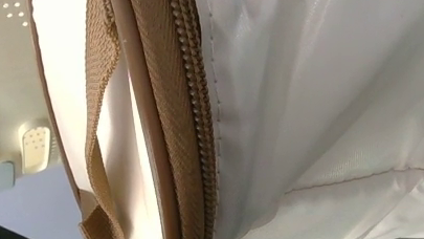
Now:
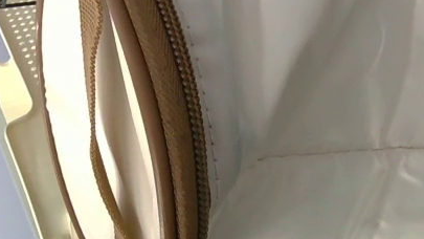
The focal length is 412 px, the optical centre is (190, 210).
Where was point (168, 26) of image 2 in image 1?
moved
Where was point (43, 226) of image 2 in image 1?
out of view
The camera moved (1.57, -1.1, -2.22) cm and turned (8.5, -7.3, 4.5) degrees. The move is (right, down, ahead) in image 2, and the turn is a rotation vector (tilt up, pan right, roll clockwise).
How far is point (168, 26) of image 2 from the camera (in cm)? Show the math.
Same point in image 1: it moved, so can't triangulate
Depth: about 9.5 cm
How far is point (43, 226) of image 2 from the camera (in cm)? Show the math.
Same point in image 1: out of view, so can't triangulate
Depth: about 45.2 cm
